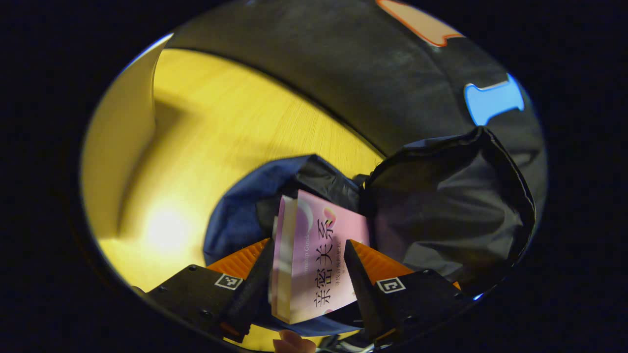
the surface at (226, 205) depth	16 cm
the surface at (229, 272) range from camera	7 cm
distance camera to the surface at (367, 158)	44 cm
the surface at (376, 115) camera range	34 cm
